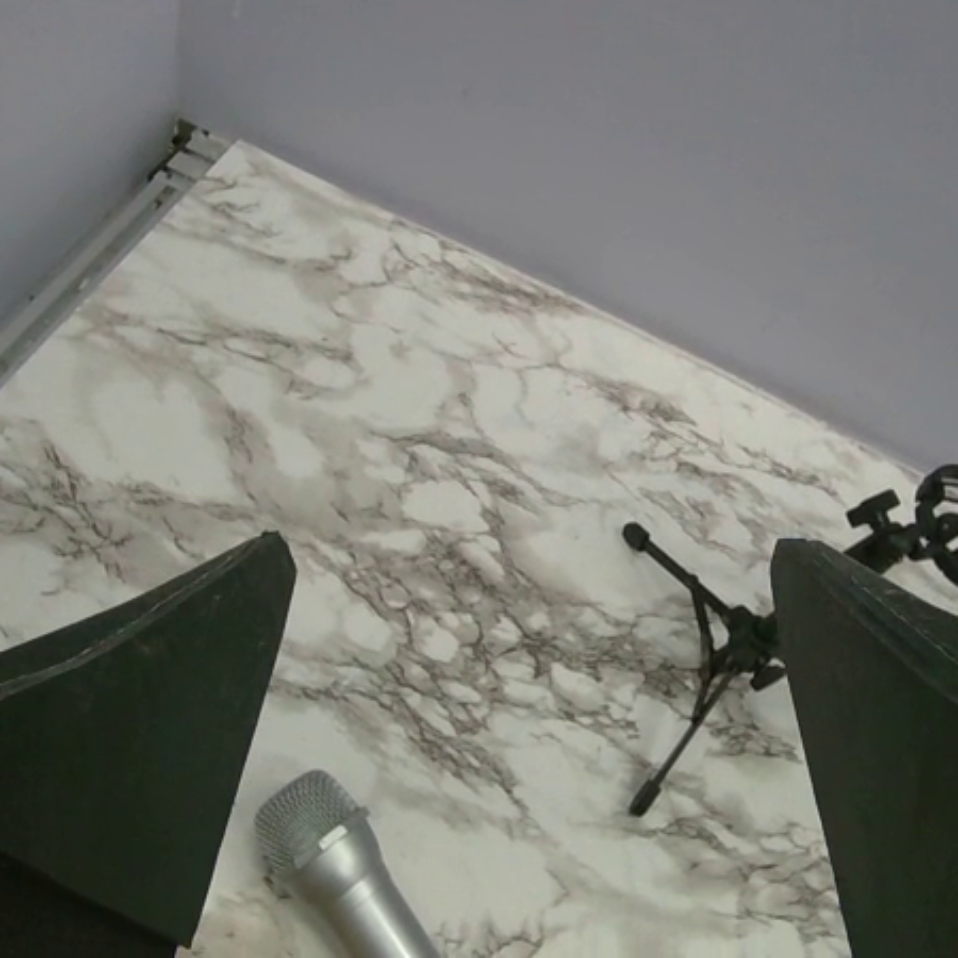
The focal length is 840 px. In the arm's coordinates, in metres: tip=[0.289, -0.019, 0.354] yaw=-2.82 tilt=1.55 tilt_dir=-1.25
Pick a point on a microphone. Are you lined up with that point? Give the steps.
Microphone: pixel (318, 839)
Going straight down, the gripper lands at: (262, 903)
Error right in the image ≈ 0.014 m
Error up in the image ≈ 0.019 m
Image right, in the arm's axes = (cos(yaw), sin(yaw)) = (cos(-2.82), sin(-2.82)) = (-0.949, -0.316)
Image up, in the arm's axes = (-sin(yaw), cos(yaw)) = (0.316, -0.949)
Move = error right * image right + error up * image up = 0.014 * (-0.949, -0.316) + 0.019 * (0.316, -0.949) = (-0.007, -0.022) m
New position = tip + move = (0.289, -0.019) + (-0.007, -0.022) = (0.282, -0.041) m
Distance to move = sqrt((-0.007)^2 + (-0.022)^2) = 0.023 m
Lined up (within 0.02 m)? 0.023 >= 0.02, so no
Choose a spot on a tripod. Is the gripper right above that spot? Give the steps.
Tripod: pixel (748, 650)
Going straight down, the gripper lands at: (262, 903)
Error right in the image ≈ 0.246 m
Error up in the image ≈ 0.148 m
Image right, in the arm's axes = (cos(yaw), sin(yaw)) = (cos(-2.82), sin(-2.82)) = (-0.949, -0.316)
Image up, in the arm's axes = (-sin(yaw), cos(yaw)) = (0.316, -0.949)
Move = error right * image right + error up * image up = 0.246 * (-0.949, -0.316) + 0.148 * (0.316, -0.949) = (-0.187, -0.218) m
New position = tip + move = (0.289, -0.019) + (-0.187, -0.218) = (0.102, -0.237) m
Distance to move = sqrt((-0.187)^2 + (-0.218)^2) = 0.287 m
Lined up (within 0.02 m)? 0.287 >= 0.02, so no
